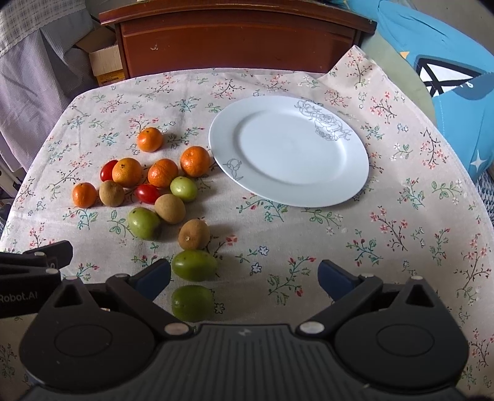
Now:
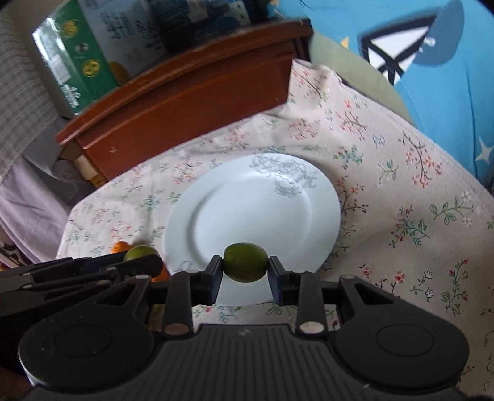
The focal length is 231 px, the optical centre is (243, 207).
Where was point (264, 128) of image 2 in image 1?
[304, 84]
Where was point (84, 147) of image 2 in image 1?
[124, 35]
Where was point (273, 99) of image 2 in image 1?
[318, 66]
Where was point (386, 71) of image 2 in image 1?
[430, 86]
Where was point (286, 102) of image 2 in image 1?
[327, 72]
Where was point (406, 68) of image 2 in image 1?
[446, 91]
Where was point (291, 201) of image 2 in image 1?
[328, 144]
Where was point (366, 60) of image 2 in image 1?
[417, 73]
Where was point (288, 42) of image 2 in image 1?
[352, 30]
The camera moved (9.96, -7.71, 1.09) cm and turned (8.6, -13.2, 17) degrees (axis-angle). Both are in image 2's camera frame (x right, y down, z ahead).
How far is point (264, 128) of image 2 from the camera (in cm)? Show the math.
Same point in image 1: (304, 84)
Lens distortion: too large to triangulate
Estimated depth ≈ 36.4 cm
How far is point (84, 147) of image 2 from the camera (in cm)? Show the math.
Same point in image 1: (124, 35)
Lens distortion: too large to triangulate
Estimated depth ≈ 36.0 cm
